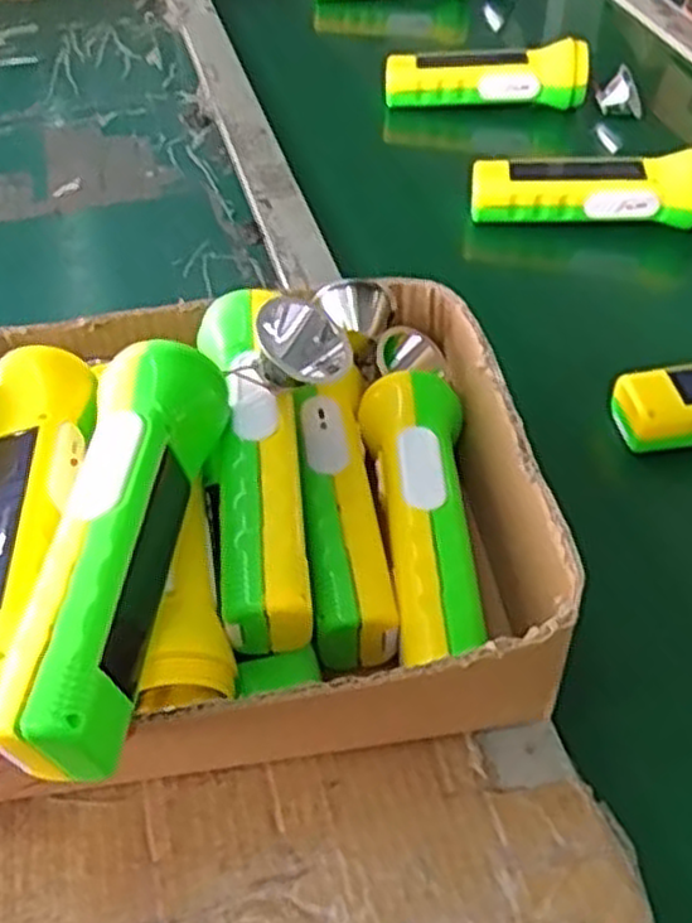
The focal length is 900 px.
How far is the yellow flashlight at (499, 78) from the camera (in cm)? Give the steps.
Opposite edges: (383, 74), (590, 73)
True span ≈ 17.4 cm
Span in pixels = √((590 - 383)² + (74 - 73)²) = 207 px
Depth = focal length · true span / span in pixels = 900 · 17.4 / 207 = 75.7 cm
